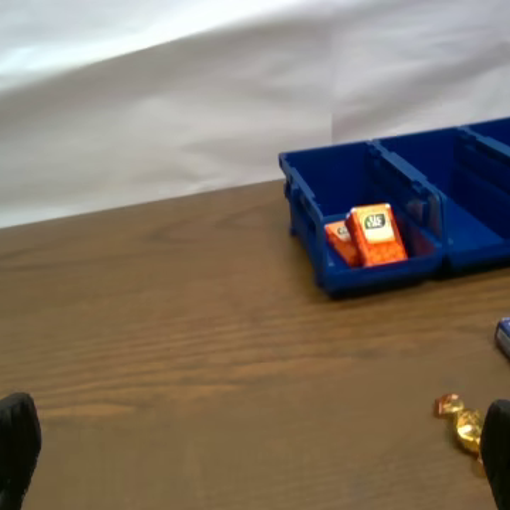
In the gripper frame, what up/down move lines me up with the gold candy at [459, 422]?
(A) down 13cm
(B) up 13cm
(A)
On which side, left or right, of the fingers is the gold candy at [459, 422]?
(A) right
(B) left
(A)
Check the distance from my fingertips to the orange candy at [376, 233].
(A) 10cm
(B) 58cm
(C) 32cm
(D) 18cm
(C)
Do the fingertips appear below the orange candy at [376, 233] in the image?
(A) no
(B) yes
(B)
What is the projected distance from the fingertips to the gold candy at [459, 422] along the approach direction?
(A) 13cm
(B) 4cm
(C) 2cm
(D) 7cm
(A)
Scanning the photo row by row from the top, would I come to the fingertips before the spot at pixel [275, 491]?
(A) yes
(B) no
(A)
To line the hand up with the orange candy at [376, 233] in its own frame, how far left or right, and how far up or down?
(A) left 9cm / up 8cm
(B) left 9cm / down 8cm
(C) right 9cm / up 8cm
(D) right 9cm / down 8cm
(D)
